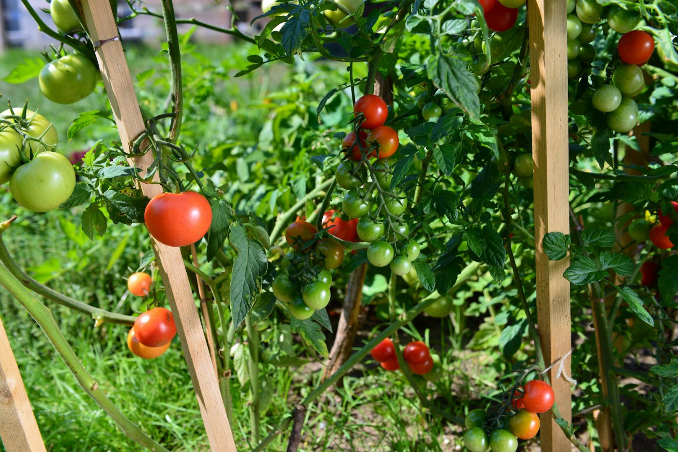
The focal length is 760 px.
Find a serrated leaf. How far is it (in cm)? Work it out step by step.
Pixel: (245, 272)
Edges: (237, 327), (244, 228)
Size in the image = sqrt((244 - 237)**2 + (327 - 228)**2) = 99 px
Physical size ~ 10.1 cm
Distance = focal length * physical size / size in the image = 760 * 10.1 / 99 = 77.5 cm
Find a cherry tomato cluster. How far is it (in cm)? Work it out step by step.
Pixel: (376, 187)
Edges: (363, 95), (395, 272)
Size in the image = sqrt((395 - 363)**2 + (272 - 95)**2) = 180 px
Physical size ~ 18.7 cm
Distance = focal length * physical size / size in the image = 760 * 18.7 / 180 = 79.0 cm
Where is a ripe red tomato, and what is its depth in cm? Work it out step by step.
Pixel: (178, 218)
Edges: (146, 220), (211, 215)
Size in the image = sqrt((211 - 146)**2 + (220 - 215)**2) = 65 px
Physical size ~ 6.2 cm
Distance = focal length * physical size / size in the image = 760 * 6.2 / 65 = 72.5 cm
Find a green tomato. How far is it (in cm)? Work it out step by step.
Pixel: (43, 182)
Edges: (14, 197), (72, 166)
Size in the image = sqrt((72 - 14)**2 + (197 - 166)**2) = 66 px
Physical size ~ 6.3 cm
Distance = focal length * physical size / size in the image = 760 * 6.3 / 66 = 72.5 cm
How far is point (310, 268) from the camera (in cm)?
81.6
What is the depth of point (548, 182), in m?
0.826
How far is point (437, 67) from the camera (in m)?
0.653
